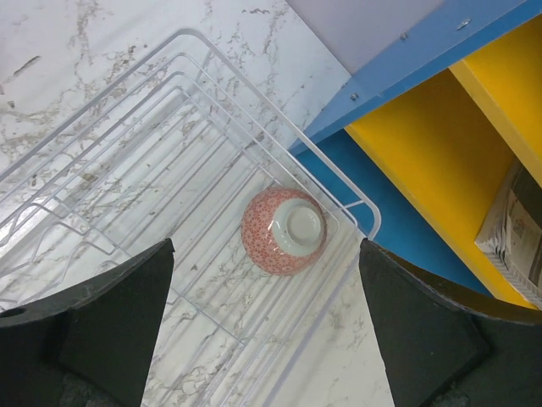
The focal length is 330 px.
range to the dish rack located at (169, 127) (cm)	42.4
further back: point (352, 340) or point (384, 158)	point (352, 340)
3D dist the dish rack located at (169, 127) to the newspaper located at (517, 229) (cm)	46.7
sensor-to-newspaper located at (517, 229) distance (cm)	42.4
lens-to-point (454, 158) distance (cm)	41.5
